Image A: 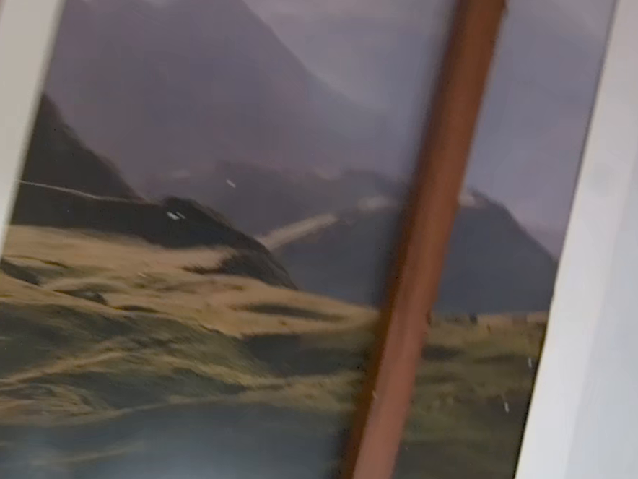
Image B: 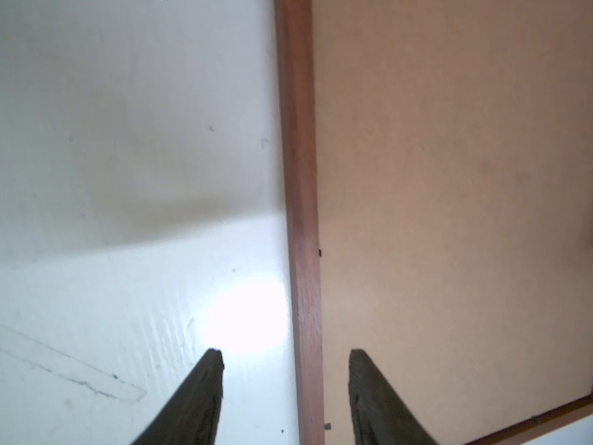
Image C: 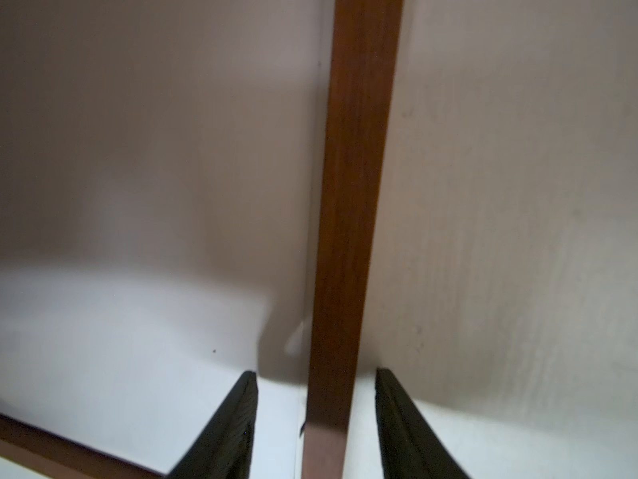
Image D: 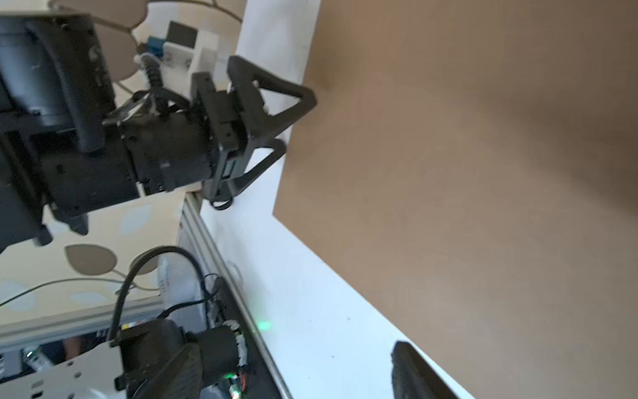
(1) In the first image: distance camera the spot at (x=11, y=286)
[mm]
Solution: About 193 millimetres from the camera.
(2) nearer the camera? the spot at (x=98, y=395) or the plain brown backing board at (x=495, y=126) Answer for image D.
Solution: The nearer one is the plain brown backing board at (x=495, y=126).
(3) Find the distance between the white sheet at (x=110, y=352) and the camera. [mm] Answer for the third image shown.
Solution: It's 117 millimetres away.
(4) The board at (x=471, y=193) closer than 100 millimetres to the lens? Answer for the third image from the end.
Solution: no
